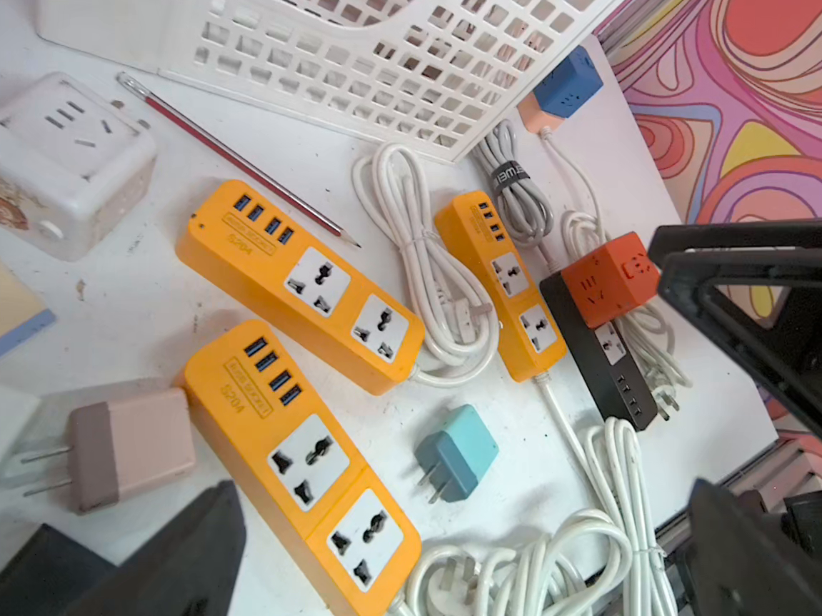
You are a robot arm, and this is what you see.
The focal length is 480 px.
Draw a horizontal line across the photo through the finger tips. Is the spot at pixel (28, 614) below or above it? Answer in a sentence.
In the photo, the spot at pixel (28, 614) is below the finger tips.
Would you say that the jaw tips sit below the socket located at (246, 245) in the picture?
Yes.
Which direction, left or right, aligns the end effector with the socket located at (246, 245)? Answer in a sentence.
The side of the gripper that the socket located at (246, 245) is on is the left.
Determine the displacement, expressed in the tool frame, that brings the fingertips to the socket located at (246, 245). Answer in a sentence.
Using the gripper's own axes, the move from the fingertips to the socket located at (246, 245) is 127 mm to the left, 41 mm down and 191 mm forward.
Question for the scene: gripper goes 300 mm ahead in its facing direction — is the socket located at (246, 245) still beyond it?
No.
